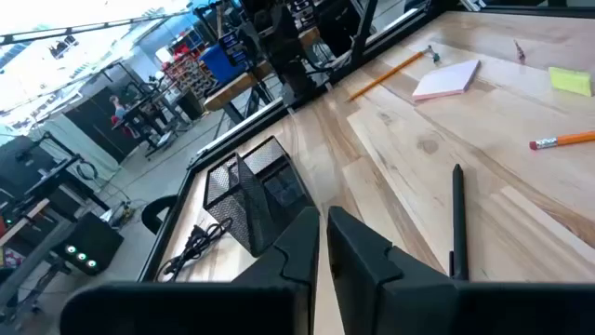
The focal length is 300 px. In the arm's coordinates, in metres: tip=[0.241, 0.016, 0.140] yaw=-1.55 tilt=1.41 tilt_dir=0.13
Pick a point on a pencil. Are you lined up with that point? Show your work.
Pencil: at (564, 140)
Where the gripper would land if it went straight down: below the picture
Offset right in the picture: about 0.168 m
Offset up in the picture: about 0.163 m
Picture right, in the arm's axes = (cos(yaw), sin(yaw)) = (cos(-1.55), sin(-1.55)) = (0.021, -1.000)
Picture up, in the arm's axes = (-sin(yaw), cos(yaw)) = (1.000, 0.021)
Move = offset right * picture right + offset up * picture up = 0.168 * (0.021, -1.000) + 0.163 * (1.000, 0.021) = (0.167, -0.165) m
Target = tip + move = (0.241, 0.016) + (0.167, -0.165) = (0.408, -0.149) m
Distance to move = sqrt(0.167^2 + (-0.165)^2) = 0.235 m
Lined up (within 0.02 m)? 0.235 >= 0.02, so no
